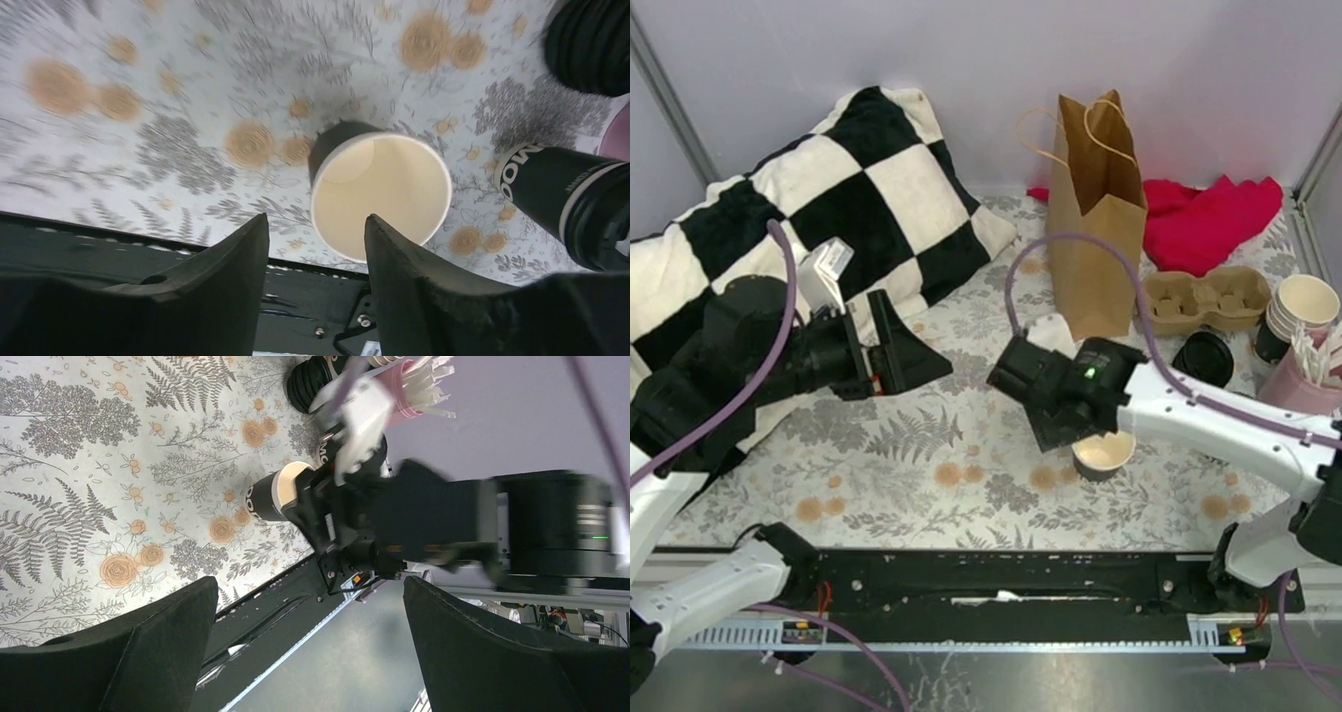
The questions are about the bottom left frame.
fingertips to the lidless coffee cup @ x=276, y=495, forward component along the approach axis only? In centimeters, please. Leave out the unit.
23.5
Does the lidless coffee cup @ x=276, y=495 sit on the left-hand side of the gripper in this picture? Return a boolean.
true
